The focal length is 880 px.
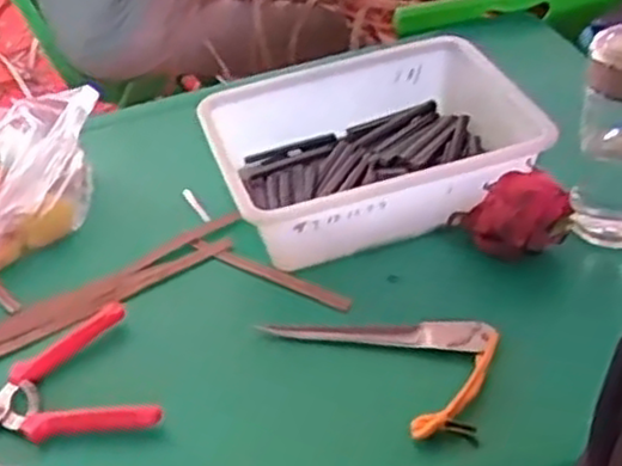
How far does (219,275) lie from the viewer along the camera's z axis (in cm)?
73.2

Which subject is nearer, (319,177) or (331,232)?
(331,232)

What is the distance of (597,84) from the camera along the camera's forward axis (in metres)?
0.631

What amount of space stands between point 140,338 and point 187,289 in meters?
0.058

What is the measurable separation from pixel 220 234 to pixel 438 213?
0.632ft

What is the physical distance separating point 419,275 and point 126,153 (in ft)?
1.250

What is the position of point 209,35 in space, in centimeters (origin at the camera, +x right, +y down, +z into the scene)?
(-16.2, -31.7, 140.1)

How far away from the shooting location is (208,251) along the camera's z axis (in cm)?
76.4

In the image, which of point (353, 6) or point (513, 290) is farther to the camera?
point (353, 6)

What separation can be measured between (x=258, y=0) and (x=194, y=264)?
29.79 inches

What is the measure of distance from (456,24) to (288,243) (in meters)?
0.434

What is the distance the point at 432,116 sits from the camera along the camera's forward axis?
84.9cm

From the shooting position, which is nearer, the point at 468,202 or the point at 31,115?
the point at 468,202

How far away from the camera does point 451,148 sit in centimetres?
80.4

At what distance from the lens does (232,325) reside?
26.99 inches

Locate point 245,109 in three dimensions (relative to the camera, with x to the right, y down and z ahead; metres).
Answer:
(-0.062, -0.118, 0.834)

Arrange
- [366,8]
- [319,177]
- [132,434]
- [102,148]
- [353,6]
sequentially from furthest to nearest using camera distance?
[353,6]
[366,8]
[102,148]
[319,177]
[132,434]

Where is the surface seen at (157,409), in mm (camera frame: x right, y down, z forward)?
(-110, 126, 625)

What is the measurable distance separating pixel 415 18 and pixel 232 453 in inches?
22.94

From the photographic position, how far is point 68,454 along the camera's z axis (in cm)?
61.5

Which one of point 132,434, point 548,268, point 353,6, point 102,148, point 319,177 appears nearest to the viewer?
point 132,434

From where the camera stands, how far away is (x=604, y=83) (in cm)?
62.6

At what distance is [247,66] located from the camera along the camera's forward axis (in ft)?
4.680
